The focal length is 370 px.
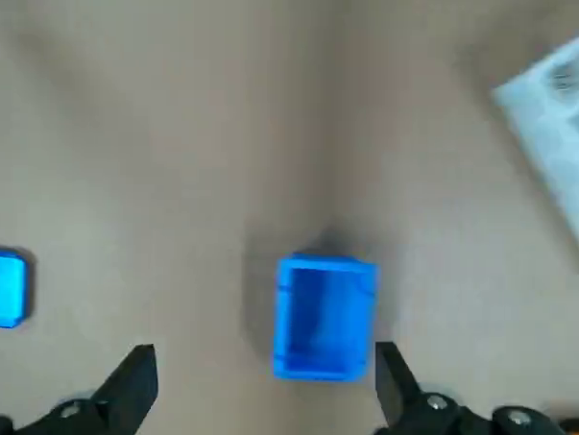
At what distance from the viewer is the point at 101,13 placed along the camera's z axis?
48.0cm

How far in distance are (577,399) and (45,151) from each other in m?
0.845

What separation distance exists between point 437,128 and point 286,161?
0.209 meters

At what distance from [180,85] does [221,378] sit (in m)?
0.419

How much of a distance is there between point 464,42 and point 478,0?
0.055 m

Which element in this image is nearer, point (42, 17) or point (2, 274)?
point (42, 17)

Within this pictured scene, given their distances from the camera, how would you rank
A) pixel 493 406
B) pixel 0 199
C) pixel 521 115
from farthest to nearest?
pixel 493 406 → pixel 0 199 → pixel 521 115

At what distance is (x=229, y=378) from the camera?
0.547 metres

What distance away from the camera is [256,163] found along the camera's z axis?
1.660 feet

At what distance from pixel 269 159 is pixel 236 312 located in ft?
0.727

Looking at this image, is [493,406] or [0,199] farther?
[493,406]

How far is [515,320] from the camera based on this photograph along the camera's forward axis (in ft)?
1.762

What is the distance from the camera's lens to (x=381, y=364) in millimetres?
131

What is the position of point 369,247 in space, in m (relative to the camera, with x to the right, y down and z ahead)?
(0.112, 0.042, 0.522)

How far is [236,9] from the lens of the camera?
1.573 ft

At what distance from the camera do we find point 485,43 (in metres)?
0.485

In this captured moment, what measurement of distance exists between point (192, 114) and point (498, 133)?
0.416 metres

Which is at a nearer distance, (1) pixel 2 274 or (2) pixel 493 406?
(1) pixel 2 274

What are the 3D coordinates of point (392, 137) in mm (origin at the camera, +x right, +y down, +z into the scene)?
(139, -108, 502)

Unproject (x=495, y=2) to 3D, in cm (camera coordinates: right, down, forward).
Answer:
(26.9, -28.0, 47.8)

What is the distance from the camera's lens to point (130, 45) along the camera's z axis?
486 millimetres

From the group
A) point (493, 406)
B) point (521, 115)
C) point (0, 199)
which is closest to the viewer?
point (521, 115)

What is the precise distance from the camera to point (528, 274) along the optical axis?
52.8cm
